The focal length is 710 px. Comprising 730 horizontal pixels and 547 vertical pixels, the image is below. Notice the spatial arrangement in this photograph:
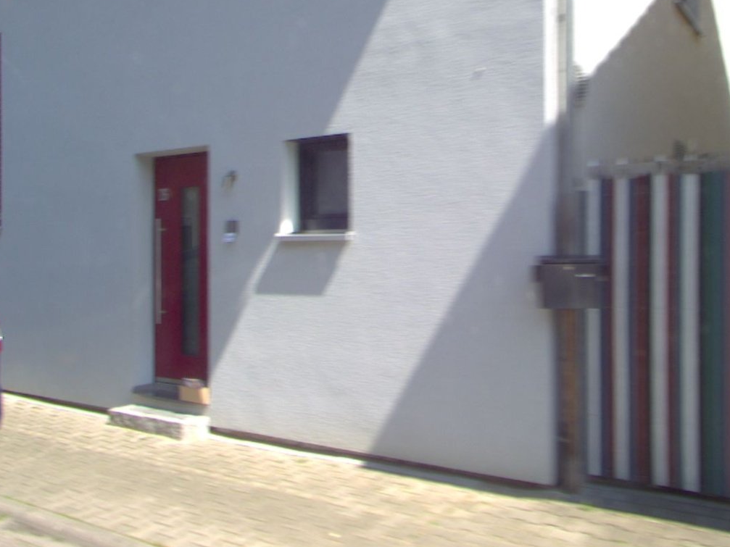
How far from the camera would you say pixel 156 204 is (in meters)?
6.98

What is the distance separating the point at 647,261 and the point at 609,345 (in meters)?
0.58

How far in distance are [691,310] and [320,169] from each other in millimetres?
3149

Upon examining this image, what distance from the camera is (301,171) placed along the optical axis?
5836 mm

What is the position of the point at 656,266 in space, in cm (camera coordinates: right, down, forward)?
(181, -4, 428)

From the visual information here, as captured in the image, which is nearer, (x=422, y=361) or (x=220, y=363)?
(x=422, y=361)

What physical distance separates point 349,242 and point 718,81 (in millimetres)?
6649

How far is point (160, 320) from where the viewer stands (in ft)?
22.4

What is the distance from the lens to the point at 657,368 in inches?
168

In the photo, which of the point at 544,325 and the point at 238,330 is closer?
the point at 544,325

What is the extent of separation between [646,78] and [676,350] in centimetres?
293

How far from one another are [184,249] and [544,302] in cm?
367

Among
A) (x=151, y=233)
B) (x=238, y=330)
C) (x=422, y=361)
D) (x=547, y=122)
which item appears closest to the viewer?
(x=547, y=122)

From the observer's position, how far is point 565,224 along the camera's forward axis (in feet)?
14.3

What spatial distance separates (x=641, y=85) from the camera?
602 cm

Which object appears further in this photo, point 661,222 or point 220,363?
point 220,363

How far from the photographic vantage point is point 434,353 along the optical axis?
491 centimetres

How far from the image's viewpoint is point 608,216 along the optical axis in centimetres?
445

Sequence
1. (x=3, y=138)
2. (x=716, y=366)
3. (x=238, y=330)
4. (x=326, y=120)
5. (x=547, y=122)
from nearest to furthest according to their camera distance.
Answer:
(x=716, y=366)
(x=547, y=122)
(x=326, y=120)
(x=238, y=330)
(x=3, y=138)

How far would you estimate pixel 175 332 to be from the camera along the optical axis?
685cm

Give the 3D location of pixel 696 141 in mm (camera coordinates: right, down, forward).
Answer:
(3872, -1483, 7971)

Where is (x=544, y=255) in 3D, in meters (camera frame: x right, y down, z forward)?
(1.14, -0.11, 4.45)

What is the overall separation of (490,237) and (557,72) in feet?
3.63
